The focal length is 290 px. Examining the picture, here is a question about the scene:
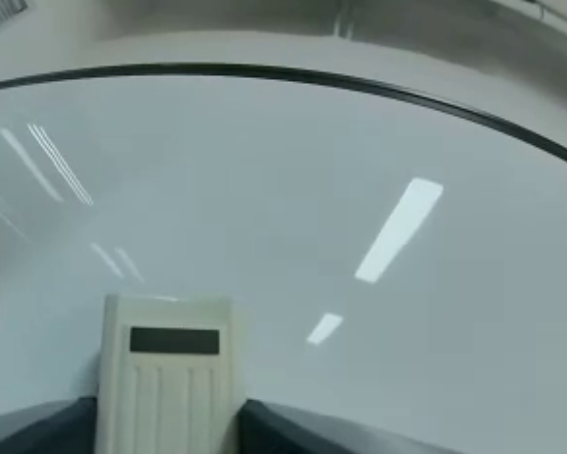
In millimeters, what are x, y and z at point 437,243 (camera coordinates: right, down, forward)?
(93, 8, 183)

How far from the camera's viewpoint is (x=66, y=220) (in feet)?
0.543

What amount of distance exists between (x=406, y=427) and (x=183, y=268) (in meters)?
0.148

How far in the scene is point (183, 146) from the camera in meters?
0.213

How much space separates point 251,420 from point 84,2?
5.419 ft

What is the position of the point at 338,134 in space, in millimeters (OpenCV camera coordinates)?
(43, -68, 230)

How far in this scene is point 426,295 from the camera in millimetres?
163

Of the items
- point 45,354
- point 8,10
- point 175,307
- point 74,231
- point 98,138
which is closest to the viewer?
point 175,307

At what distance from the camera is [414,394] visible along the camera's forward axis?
13.2cm

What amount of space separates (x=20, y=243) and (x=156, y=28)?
1.417 meters

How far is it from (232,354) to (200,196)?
0.116m

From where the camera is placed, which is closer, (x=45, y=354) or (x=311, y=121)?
(x=45, y=354)

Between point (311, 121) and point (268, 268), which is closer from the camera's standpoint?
point (268, 268)

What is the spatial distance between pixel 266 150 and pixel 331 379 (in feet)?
0.502

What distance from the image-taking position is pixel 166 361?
85 millimetres

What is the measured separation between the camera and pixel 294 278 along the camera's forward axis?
0.159 metres

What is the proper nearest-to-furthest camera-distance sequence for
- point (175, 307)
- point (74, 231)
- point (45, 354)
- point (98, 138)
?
point (175, 307), point (45, 354), point (74, 231), point (98, 138)

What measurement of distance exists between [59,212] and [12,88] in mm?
329

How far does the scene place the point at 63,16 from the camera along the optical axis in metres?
0.886

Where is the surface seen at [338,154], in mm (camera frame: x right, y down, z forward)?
(40, -51, 218)

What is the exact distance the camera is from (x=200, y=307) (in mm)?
97

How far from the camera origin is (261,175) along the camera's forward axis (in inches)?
7.87

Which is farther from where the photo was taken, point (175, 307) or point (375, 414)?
point (375, 414)
